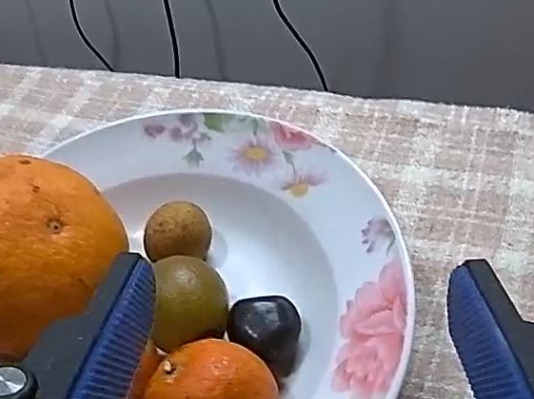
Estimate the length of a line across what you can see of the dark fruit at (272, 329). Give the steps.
True size ≈ 2.5 cm
Edge pixels: (236, 302), (297, 349)
Size in the image = √((297 − 236)² + (349 − 302)²) = 77 px
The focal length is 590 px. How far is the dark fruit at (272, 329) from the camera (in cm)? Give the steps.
Distance = focal length × true size / size in the image = 590 × 2.5 / 77 = 19.2 cm
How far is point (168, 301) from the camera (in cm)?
17.7
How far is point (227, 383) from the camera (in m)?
0.148
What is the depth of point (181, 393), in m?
0.145
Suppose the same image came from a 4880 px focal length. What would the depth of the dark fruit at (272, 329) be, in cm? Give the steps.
Distance = focal length × true size / size in the image = 4880 × 2.5 / 77 = 158.4 cm
